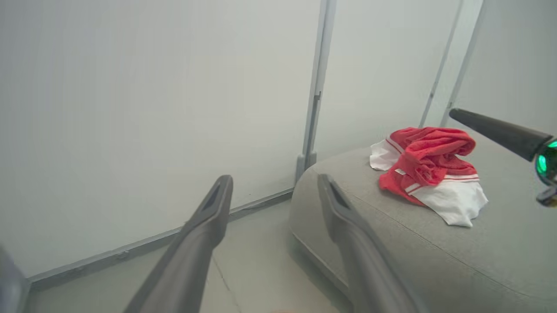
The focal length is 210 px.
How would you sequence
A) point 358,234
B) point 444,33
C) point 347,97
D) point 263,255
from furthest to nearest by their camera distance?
1. point 444,33
2. point 347,97
3. point 263,255
4. point 358,234

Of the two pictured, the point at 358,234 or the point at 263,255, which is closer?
the point at 358,234

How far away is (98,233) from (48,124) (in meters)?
0.305

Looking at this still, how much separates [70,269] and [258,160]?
24.03 inches

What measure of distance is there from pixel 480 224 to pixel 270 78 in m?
0.610

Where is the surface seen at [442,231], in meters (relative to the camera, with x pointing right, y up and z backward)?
(0.286, -0.140, -0.360)

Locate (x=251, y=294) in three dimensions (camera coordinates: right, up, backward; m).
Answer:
(-0.068, -0.392, -0.571)

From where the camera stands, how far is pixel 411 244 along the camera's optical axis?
36.8 cm

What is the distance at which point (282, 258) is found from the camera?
68.1cm

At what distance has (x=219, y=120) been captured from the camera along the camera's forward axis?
0.630 metres

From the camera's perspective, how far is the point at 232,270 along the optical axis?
0.633 m

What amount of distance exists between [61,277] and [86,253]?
129mm

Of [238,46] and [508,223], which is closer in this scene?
[508,223]

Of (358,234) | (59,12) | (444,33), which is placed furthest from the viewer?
(444,33)

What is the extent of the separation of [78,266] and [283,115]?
0.742 meters

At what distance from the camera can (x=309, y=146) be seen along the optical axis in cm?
91.5

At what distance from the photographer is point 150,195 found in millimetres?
593

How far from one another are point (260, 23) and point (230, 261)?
708 millimetres

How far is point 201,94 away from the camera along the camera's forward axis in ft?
1.861

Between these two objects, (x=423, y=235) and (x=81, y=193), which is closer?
(x=423, y=235)

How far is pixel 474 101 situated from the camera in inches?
43.80

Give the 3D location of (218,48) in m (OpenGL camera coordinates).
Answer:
(-0.150, 0.263, -0.546)

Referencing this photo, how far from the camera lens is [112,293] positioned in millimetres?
545
